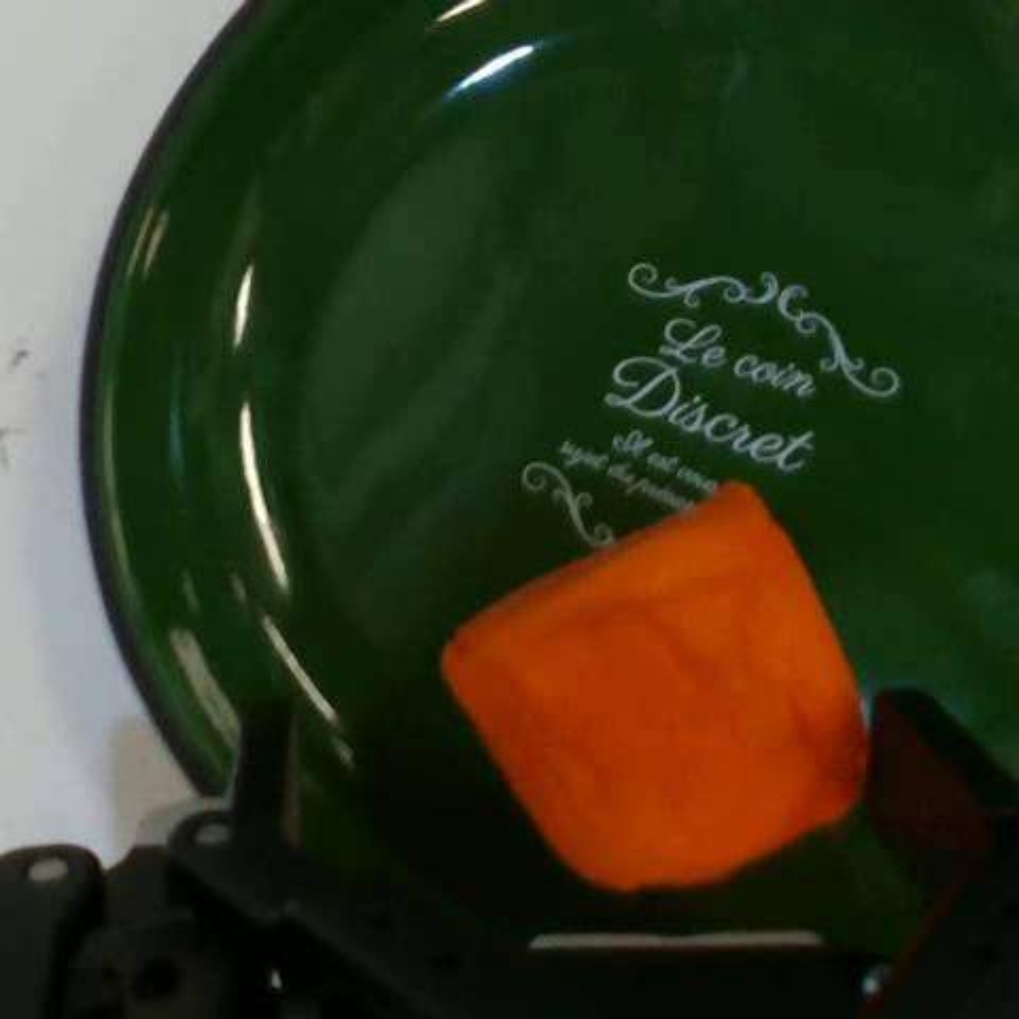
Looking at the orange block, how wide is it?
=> 55 millimeters.
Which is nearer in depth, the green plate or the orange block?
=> The orange block.
